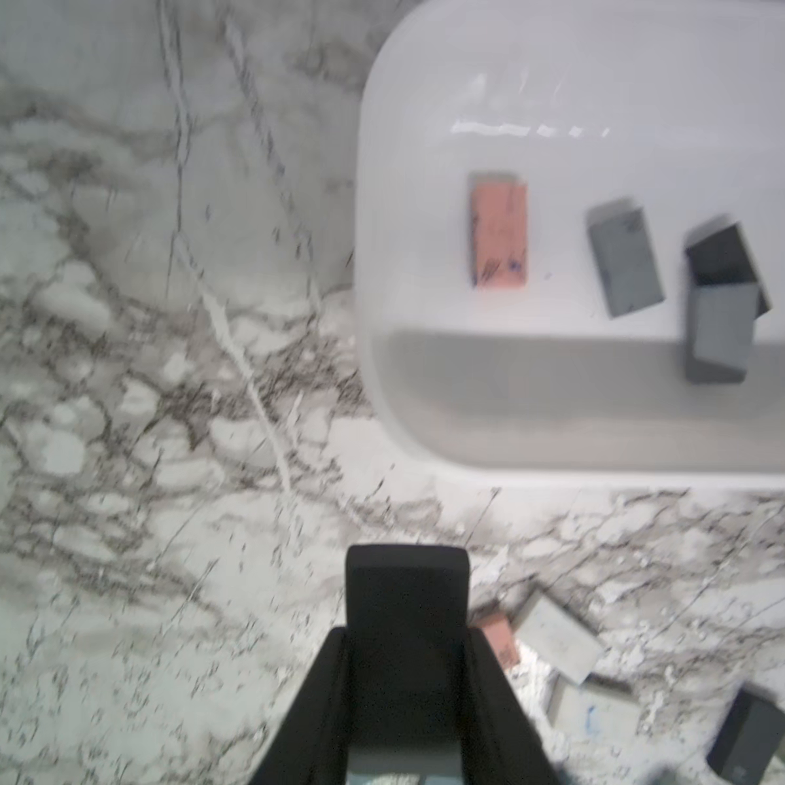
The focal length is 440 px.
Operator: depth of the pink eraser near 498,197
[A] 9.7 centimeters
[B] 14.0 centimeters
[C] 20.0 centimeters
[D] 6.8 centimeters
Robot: [C]
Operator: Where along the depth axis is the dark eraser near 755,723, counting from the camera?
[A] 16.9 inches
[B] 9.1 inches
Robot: [B]
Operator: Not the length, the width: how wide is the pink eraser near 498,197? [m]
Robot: 0.025 meters
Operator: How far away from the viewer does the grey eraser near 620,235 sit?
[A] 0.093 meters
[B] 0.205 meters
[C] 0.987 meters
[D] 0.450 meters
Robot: [B]
